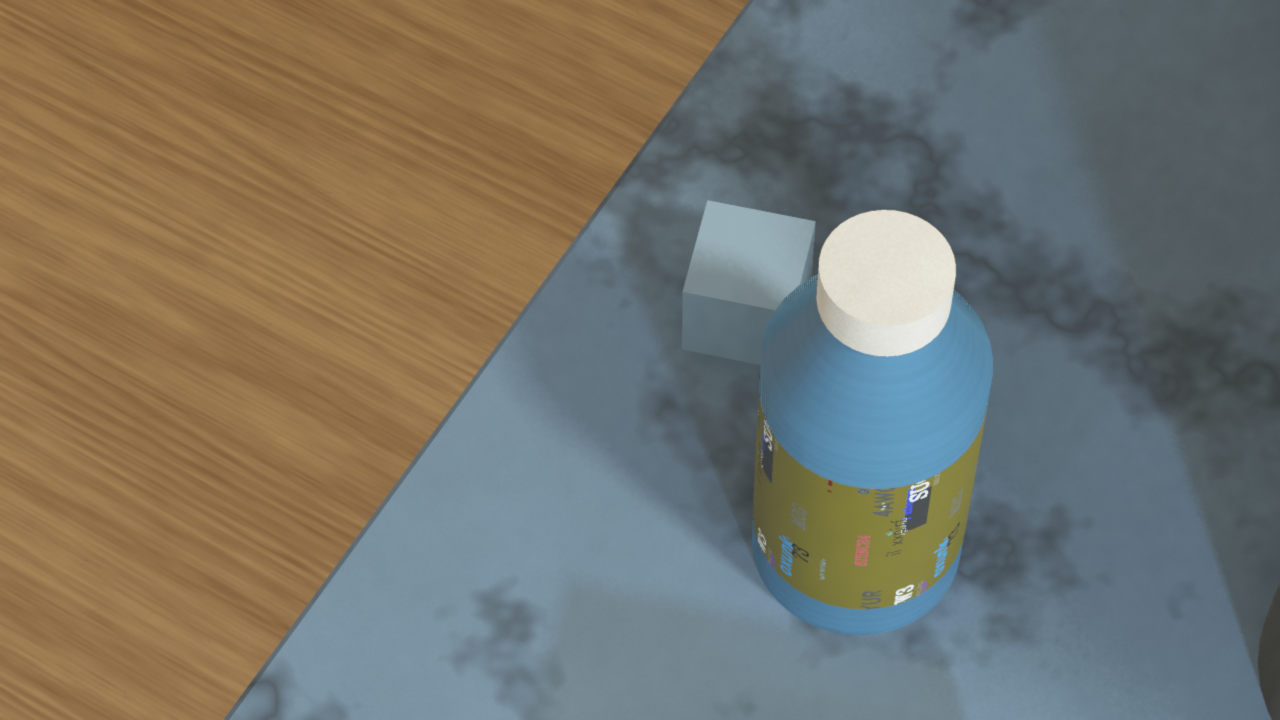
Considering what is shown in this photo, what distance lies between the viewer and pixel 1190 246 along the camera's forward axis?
0.832 metres

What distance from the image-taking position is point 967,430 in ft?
2.304

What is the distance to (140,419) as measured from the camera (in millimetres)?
1637

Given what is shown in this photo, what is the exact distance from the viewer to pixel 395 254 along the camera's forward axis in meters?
1.688

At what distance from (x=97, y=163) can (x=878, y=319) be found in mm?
1115

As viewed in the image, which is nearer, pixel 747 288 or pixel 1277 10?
pixel 747 288

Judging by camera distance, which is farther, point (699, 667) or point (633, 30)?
point (633, 30)

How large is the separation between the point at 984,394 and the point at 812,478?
4.4 cm

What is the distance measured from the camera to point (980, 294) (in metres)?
0.825

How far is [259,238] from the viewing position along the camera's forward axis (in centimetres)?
169.4

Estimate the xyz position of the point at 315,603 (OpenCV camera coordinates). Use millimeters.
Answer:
(-82, 62, 780)

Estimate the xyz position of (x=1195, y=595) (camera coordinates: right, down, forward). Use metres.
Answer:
(0.141, 0.060, 0.779)

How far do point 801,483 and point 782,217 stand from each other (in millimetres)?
108

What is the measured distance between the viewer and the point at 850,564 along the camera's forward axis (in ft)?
2.430

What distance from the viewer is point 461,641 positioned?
77.4 centimetres

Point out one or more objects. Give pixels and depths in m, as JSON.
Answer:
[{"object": "bottle", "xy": [869, 429], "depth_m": 0.692}]

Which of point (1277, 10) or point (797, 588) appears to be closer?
point (797, 588)

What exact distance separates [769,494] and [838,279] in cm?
8.4
